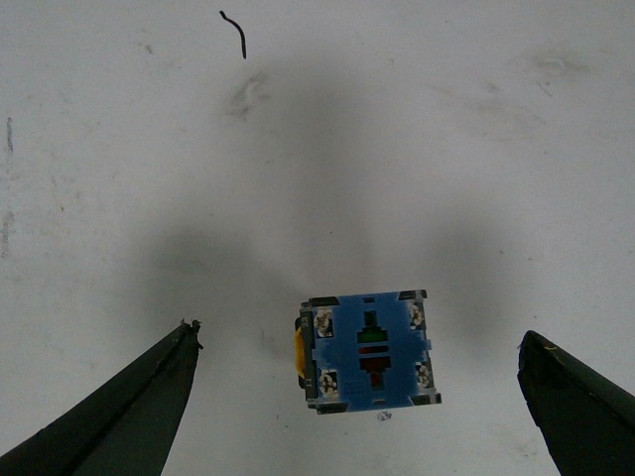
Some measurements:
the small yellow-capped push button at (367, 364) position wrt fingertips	0.1 inches right / 0.3 inches down / 0.2 inches back.
